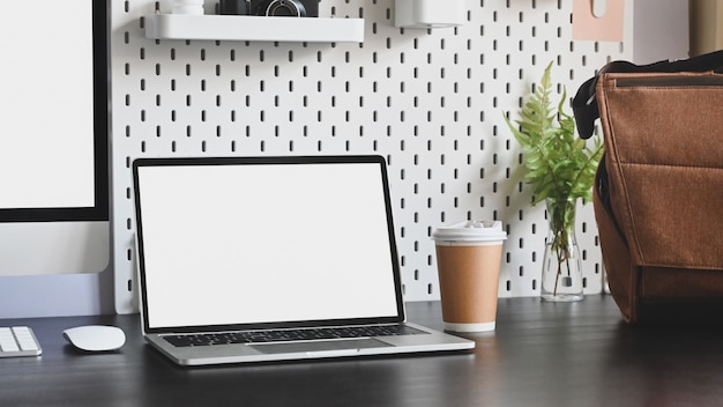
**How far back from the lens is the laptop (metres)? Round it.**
1.7 metres

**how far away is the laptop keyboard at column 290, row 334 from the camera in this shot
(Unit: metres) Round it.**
1.7 metres

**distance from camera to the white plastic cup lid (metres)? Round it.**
1.7 metres

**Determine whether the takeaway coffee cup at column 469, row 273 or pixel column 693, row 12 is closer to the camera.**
The takeaway coffee cup at column 469, row 273

